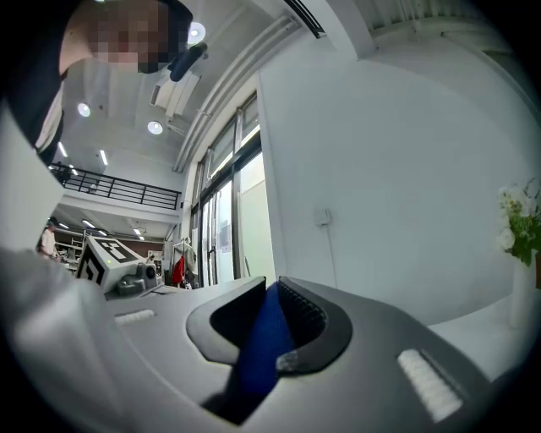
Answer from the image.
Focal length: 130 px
Range to the surface at (351,217)?
Answer:
Approximately 0.56 m.
What's nearer the camera in this picture, the surface at (183,243) or the surface at (284,167)?
Answer:
The surface at (284,167).
Using depth, how far is the surface at (224,123) from the surface at (284,167)?
Answer:
Approximately 3.38 m.
For the log: distance between the surface at (183,243) and the surface at (223,104)?
Answer:
Approximately 3.55 m.
how far away is the surface at (177,187) from the camera in this shot
Answer:
Approximately 4.41 m.
how far away is the surface at (218,242) from the camera in this shot
Answer:
Approximately 2.07 m.
does the surface at (224,123) sit closer to the lens than the surface at (223,104) does
Answer:
No.
